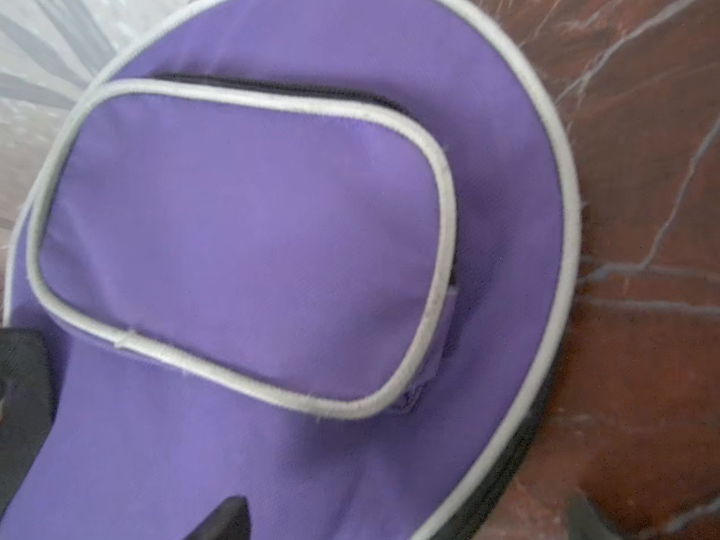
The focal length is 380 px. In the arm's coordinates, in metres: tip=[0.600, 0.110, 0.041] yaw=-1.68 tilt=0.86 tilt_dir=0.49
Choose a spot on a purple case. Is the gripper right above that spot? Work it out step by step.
Purple case: pixel (256, 237)
Where the gripper would land: (416, 509)
Error right in the image ≈ -0.038 m
Error up in the image ≈ 0.067 m
Image right, in the arm's axes = (cos(yaw), sin(yaw)) = (cos(-1.68), sin(-1.68)) = (-0.109, -0.994)
Image up, in the arm's axes = (-sin(yaw), cos(yaw)) = (0.994, -0.109)
Move = error right × image right + error up × image up = -0.038 × (-0.109, -0.994) + 0.067 × (0.994, -0.109) = (0.071, 0.030) m
Goal = tip + move = (0.600, 0.110) + (0.071, 0.030) = (0.671, 0.140) m
Length of the move = √(0.071² + 0.030²) = 0.077 m
Lined up (within 0.02 m)? 0.077 ≥ 0.02, so no
